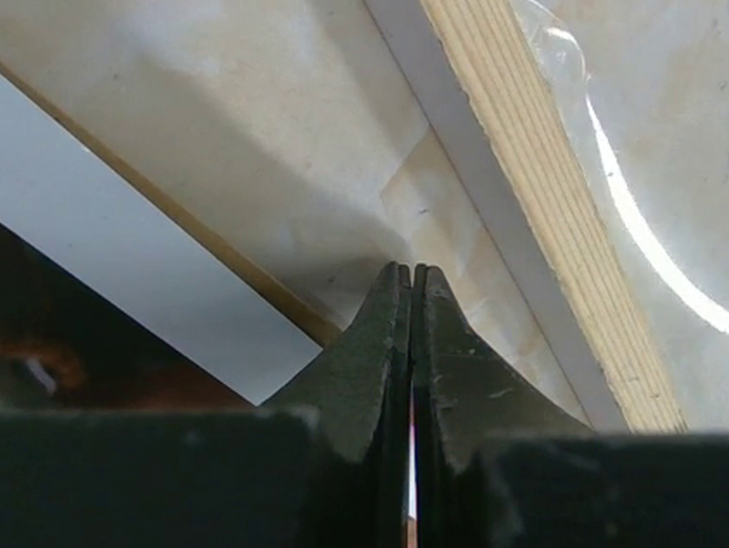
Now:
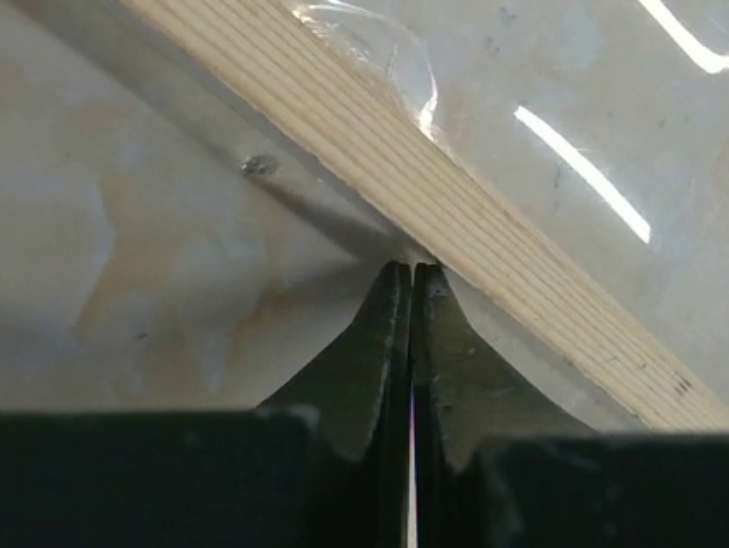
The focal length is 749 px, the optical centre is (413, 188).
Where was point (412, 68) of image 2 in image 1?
[658, 33]
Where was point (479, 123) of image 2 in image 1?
[690, 92]
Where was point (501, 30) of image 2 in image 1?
[724, 17]
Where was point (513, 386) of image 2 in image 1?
on the gripper
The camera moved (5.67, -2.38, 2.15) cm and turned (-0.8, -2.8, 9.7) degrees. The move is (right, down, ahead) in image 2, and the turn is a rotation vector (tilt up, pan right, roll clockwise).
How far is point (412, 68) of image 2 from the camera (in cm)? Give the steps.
Same point in image 1: (658, 33)
Lens distortion: small
Without the rotation = (658, 33) rotated by (0.8, 2.8, -9.7) degrees = (669, -24)
Shift in x = 669 - 412 = 257 px
Pixels from centre = 669 - 413 = 256 px
Depth = (focal length × move right - pixels from centre × move ahead) / shift = (749 × 5.67 - 256 × 2.15) / 257 = (4246.83 - 550.4) / 257 = 3696.43 / 257 = 14.4 cm
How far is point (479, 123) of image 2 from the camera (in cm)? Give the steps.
Same point in image 1: (690, 92)
Lens distortion: small
Without the rotation = (690, 92) rotated by (0.8, 2.8, -9.7) degrees = (711, 30)
Shift in x = 711 - 479 = 232 px
Pixels from centre = 711 - 413 = 298 px
Depth = (focal length × move right - pixels from centre × move ahead) / shift = (749 × 5.67 - 298 × 2.15) / 232 = (4246.83 - 640.7) / 232 = 3606.13 / 232 = 15.5 cm
